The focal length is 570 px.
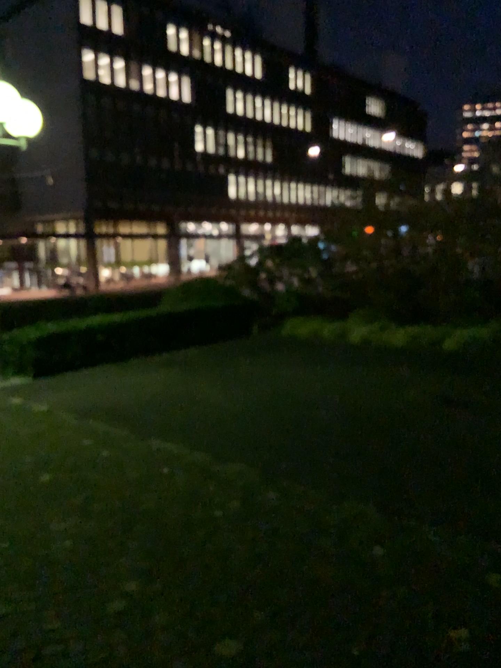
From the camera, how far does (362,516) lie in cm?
333

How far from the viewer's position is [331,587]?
2635 mm

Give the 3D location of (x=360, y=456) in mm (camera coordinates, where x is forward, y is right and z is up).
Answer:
(4332, 846, -994)

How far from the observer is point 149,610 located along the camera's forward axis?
2510mm

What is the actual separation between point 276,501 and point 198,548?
2.35 feet

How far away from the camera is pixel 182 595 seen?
261 centimetres

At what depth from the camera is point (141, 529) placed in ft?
10.7

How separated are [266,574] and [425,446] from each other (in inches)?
86.7

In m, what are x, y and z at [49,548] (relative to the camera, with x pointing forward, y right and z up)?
(3.07, -1.08, -1.20)

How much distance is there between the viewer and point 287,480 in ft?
12.9

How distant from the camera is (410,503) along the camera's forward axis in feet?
11.5

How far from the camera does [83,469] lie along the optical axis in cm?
422

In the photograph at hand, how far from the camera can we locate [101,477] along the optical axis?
13.3ft

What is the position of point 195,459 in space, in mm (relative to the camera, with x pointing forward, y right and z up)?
(4391, -416, -1028)
